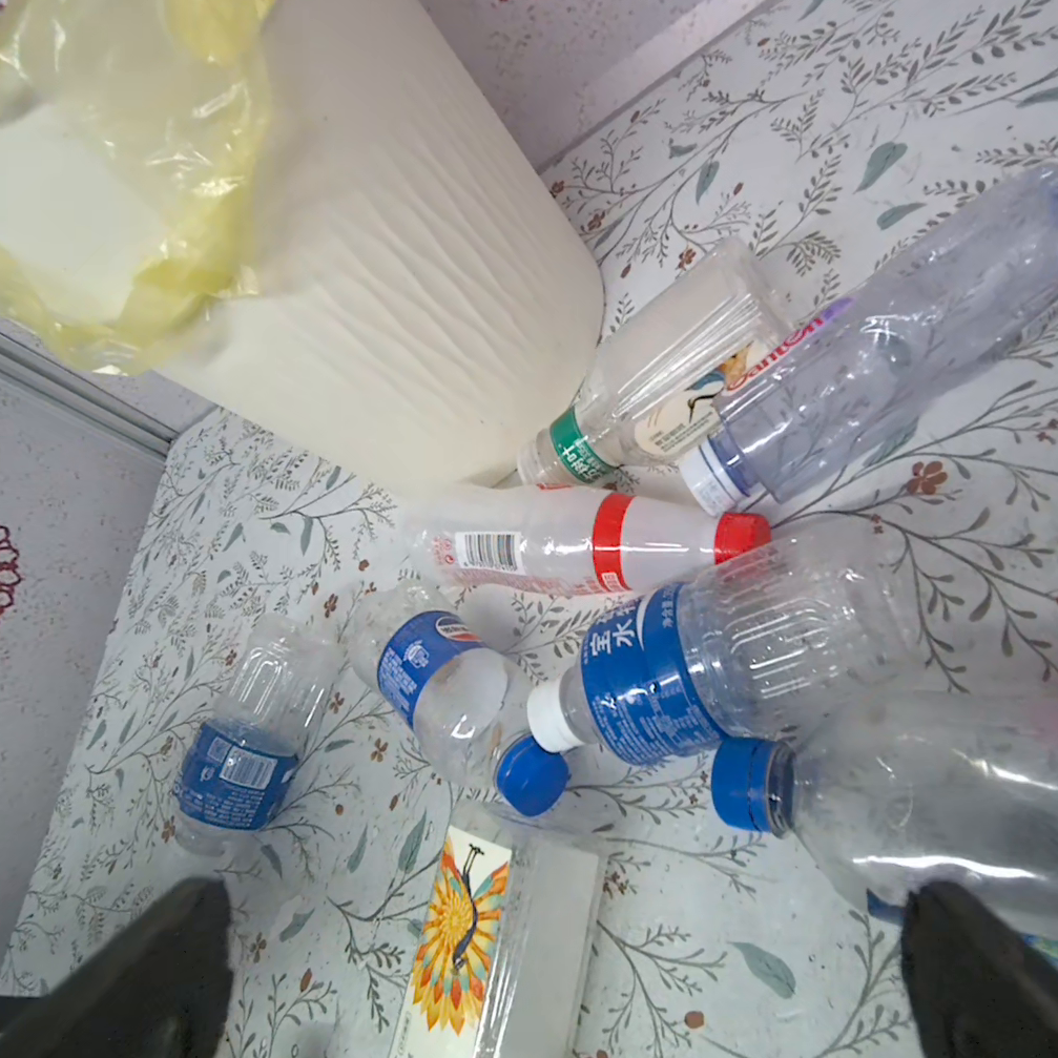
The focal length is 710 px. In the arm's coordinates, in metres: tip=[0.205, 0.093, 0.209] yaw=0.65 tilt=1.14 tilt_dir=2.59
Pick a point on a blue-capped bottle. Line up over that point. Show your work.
Blue-capped bottle: at (456, 687)
Spot straight below the gripper: (941, 949)
Error right in the picture ≈ -0.182 m
Error up in the picture ≈ 0.107 m
Picture right, in the arm's axes = (cos(yaw), sin(yaw)) = (cos(0.65), sin(0.65)) = (0.796, 0.605)
Picture up, in the arm's axes = (-sin(yaw), cos(yaw)) = (-0.605, 0.796)
Move = error right × picture right + error up × picture up = -0.182 × (0.796, 0.605) + 0.107 × (-0.605, 0.796) = (-0.210, -0.025) m
Target = tip + move = (0.205, 0.093) + (-0.210, -0.025) = (-0.005, 0.068) m
Length of the move = √((-0.210)² + (-0.025)²) = 0.211 m
Already lined up (within 0.02 m)? 0.211 ≥ 0.02, so no
